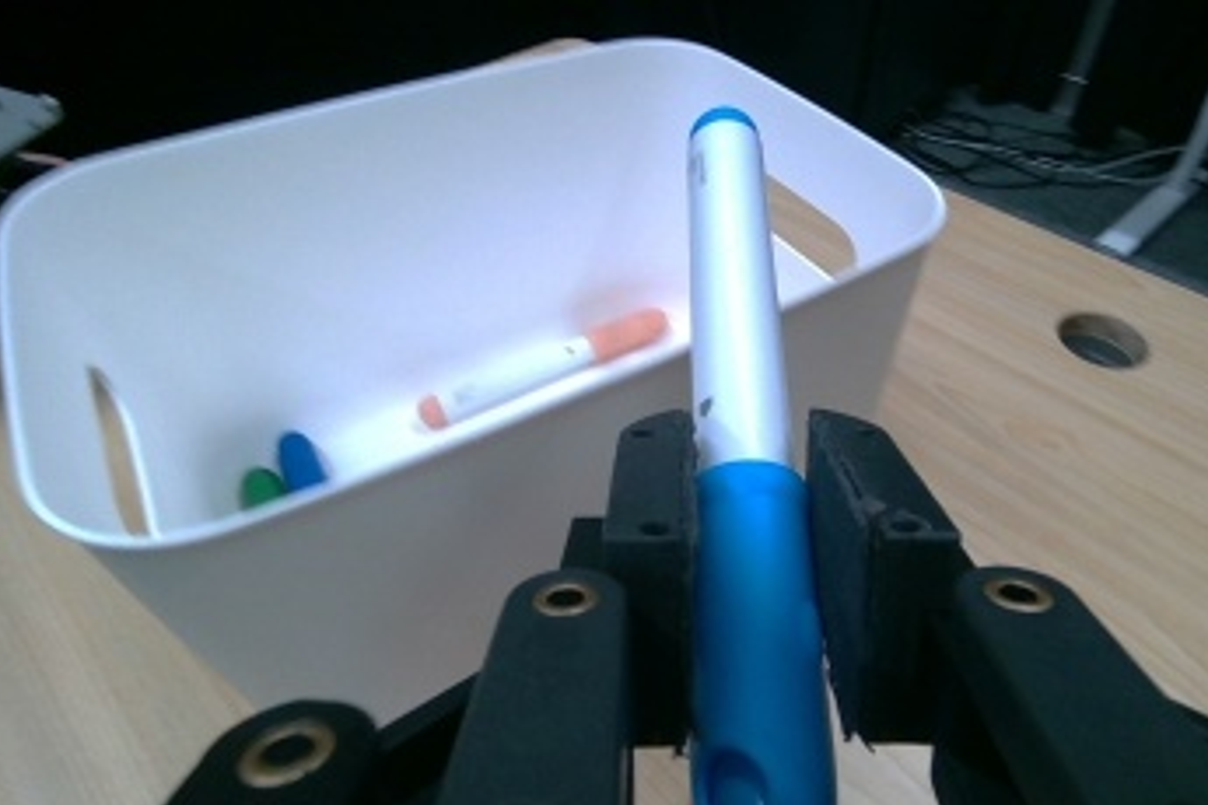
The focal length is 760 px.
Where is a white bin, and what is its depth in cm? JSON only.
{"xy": [285, 264], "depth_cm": 29.8}
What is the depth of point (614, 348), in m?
0.391
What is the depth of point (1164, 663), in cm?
29.3
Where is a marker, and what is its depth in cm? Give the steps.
Position in the image: (530, 369)
Edges: (422, 412), (663, 317)
Span in pixels = sqrt((663 - 422)^2 + (412 - 317)^2) = 259 px
True span: about 13.0 cm
Distance from the camera = focal length * true span / span in pixels = 760 * 13.0 / 259 = 38.1 cm
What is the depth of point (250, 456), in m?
0.328
